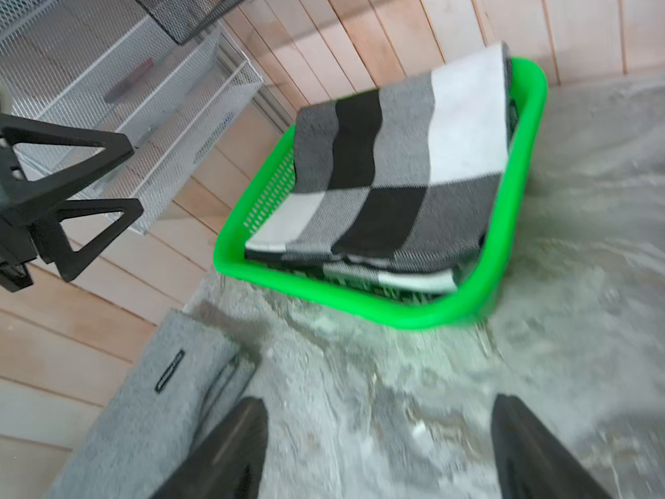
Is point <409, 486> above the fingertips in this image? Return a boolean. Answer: False
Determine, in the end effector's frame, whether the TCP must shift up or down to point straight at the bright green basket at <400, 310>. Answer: Down
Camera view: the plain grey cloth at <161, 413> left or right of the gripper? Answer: Left
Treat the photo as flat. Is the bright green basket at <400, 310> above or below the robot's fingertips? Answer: Above
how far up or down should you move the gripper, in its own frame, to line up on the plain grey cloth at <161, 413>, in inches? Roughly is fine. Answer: Down by 11 in
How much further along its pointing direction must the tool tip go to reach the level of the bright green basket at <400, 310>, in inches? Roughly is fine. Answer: 5 in
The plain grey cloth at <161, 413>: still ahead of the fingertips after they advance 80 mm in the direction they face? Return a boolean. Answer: True
